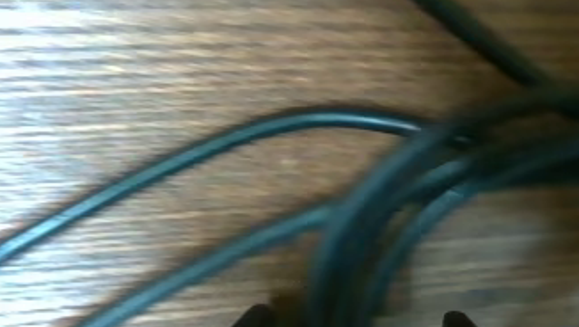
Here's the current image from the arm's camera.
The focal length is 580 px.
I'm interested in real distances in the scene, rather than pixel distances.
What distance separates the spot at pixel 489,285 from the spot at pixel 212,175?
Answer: 5.6 cm.
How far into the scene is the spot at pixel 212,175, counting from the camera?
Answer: 9.4 cm.
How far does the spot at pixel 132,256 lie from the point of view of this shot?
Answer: 9.8 cm.
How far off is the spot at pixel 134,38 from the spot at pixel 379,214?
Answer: 4.7 cm.
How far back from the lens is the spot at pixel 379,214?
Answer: 9.7 cm.
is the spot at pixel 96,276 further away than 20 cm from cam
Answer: No.
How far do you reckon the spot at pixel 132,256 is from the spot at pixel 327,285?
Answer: 3.2 cm.
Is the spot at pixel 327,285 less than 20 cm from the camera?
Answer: Yes.
